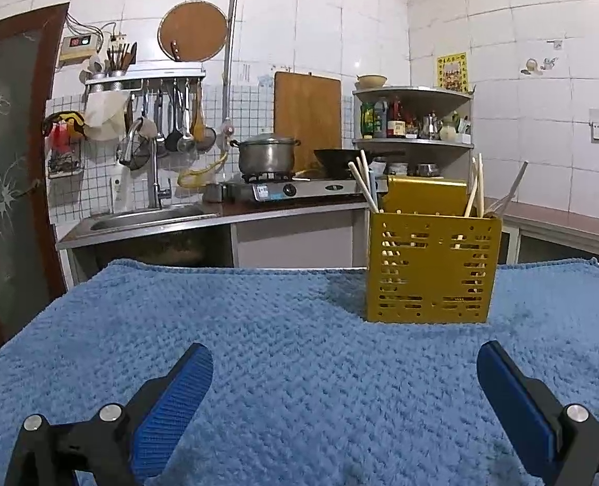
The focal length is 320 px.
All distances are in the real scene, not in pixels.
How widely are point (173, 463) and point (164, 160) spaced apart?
4.723 feet

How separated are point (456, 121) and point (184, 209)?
1571mm

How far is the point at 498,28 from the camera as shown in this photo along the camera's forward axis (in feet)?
4.37

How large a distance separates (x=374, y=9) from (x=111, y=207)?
2.04 metres

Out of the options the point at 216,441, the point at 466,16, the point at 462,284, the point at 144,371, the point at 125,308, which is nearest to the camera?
the point at 216,441

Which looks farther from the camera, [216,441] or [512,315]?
[512,315]

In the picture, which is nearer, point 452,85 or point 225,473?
point 225,473

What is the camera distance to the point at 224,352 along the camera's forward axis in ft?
0.99

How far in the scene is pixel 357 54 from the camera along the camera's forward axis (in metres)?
1.80

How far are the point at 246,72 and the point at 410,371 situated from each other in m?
1.65

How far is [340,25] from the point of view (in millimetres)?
1693

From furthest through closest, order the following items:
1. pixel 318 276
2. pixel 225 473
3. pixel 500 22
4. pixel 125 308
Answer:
1. pixel 500 22
2. pixel 318 276
3. pixel 125 308
4. pixel 225 473

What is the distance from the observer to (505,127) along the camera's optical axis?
1478 millimetres

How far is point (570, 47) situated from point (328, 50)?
4.621 feet

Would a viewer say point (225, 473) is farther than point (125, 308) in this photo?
No

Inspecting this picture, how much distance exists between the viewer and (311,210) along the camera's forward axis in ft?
3.88

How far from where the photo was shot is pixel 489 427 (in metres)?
0.18

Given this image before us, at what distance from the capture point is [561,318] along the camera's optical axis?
311 mm

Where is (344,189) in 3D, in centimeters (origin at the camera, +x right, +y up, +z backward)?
(18.8, 22.8, -134.0)

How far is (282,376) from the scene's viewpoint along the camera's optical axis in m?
0.27

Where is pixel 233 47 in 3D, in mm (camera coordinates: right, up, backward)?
(-376, 1018, -1439)

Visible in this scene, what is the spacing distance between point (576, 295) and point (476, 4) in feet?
6.67

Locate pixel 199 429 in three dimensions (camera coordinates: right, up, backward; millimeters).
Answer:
(-78, -135, -201)
